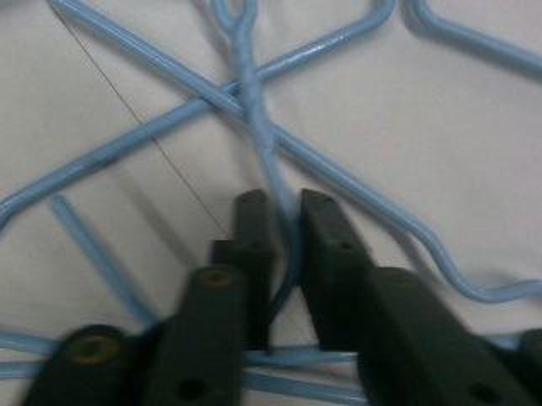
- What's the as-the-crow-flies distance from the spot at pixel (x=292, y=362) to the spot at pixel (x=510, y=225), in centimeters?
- The spot at pixel (x=292, y=362) and the spot at pixel (x=510, y=225) sit about 8.2 centimetres from each other.
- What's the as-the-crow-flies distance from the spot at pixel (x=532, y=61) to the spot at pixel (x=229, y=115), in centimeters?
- The spot at pixel (x=532, y=61) and the spot at pixel (x=229, y=115) sit about 9.6 centimetres from each other.
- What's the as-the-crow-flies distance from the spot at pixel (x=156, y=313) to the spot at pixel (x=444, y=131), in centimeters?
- The spot at pixel (x=156, y=313) and the spot at pixel (x=444, y=131) sit about 10.6 centimetres from each other.
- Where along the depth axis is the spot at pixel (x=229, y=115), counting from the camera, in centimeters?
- The distance between the lens and the spot at pixel (x=229, y=115) is 11.2 centimetres.
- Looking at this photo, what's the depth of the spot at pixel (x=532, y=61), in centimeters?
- The camera depth at the spot at pixel (x=532, y=61) is 11.9 centimetres.
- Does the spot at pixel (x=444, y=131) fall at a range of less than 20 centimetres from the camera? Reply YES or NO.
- YES
